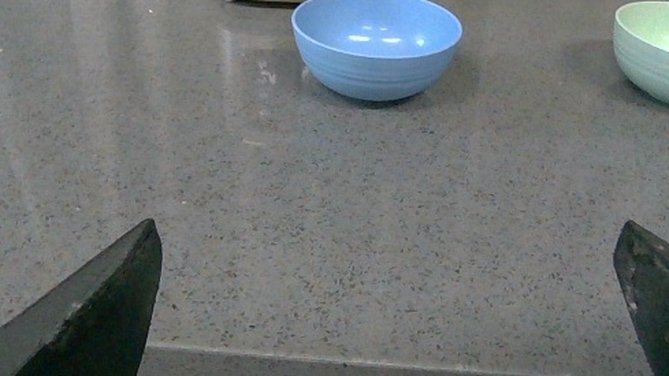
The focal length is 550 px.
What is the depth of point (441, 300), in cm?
27.0
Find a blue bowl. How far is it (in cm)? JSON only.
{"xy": [376, 45], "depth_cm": 49.3}
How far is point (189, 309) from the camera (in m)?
0.260
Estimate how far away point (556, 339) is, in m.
0.252
